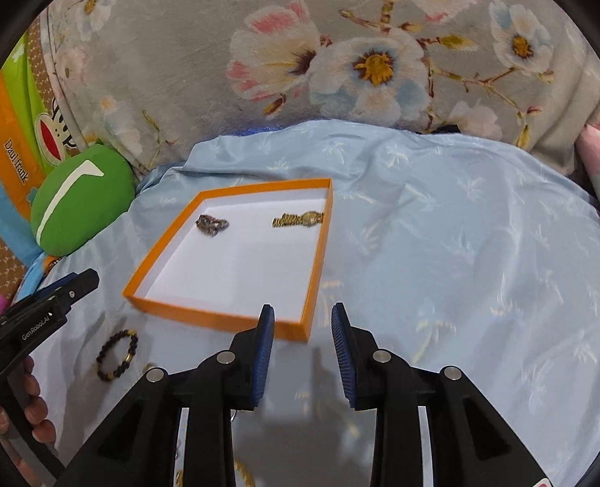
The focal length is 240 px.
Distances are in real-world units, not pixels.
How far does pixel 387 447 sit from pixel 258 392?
4.6 cm

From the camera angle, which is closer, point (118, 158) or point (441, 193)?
point (441, 193)

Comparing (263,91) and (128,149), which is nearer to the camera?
(263,91)

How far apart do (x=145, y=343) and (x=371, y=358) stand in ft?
0.72

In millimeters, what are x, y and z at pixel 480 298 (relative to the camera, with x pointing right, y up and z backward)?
(157, -46, -159)

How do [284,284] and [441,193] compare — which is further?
[441,193]

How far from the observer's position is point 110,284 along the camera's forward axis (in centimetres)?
26.5

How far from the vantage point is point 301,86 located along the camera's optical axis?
35.7 cm

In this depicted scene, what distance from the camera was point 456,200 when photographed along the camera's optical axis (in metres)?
0.25

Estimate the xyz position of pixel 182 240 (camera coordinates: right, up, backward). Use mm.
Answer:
(-164, 5, -306)

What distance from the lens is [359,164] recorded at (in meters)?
0.33

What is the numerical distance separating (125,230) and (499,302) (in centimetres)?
55.3

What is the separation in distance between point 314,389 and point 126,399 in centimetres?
12.6

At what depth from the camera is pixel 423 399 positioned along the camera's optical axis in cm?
5.9

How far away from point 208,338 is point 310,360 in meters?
0.09

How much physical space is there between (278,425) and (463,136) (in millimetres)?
511

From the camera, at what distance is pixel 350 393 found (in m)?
0.07

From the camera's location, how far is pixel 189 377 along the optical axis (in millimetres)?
68

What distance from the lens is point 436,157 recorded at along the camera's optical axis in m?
0.30

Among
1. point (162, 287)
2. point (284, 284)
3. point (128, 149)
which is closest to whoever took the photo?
point (284, 284)

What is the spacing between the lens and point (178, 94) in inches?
14.49

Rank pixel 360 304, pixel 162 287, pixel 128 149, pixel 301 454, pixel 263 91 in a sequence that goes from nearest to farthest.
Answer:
pixel 301 454 → pixel 360 304 → pixel 162 287 → pixel 263 91 → pixel 128 149

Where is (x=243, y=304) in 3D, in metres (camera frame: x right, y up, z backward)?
(-0.052, -0.056, -0.211)
